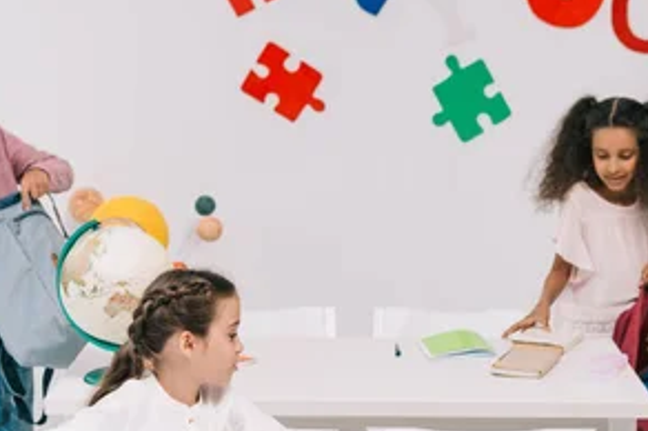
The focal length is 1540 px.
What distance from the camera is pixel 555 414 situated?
327 cm

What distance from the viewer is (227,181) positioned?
4.97 metres

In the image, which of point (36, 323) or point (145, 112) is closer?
point (36, 323)

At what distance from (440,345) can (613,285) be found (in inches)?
23.0

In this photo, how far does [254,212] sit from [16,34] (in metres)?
0.93

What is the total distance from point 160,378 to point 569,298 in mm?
1676

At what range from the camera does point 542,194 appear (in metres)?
4.21

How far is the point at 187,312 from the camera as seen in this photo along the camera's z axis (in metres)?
2.70

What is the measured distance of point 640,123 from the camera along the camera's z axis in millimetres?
4042

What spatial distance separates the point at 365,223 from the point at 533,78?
0.71 m

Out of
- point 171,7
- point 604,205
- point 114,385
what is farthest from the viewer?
point 171,7

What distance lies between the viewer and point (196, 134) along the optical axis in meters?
4.95

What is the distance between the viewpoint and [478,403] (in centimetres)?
328

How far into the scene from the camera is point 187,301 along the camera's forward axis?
8.85 ft

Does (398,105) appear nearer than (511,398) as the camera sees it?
No

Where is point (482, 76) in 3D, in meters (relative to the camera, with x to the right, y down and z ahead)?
(0.51, -0.44, 4.90)

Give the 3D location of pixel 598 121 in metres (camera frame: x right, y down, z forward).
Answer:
(0.73, -0.25, 4.07)

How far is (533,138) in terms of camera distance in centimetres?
493

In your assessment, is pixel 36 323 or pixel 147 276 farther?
pixel 36 323

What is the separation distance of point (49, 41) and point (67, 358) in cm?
144

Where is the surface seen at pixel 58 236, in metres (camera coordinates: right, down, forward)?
(-0.68, 0.05, 3.99)

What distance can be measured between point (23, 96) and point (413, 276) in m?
1.37

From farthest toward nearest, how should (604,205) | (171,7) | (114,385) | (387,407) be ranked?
(171,7) > (604,205) > (387,407) > (114,385)
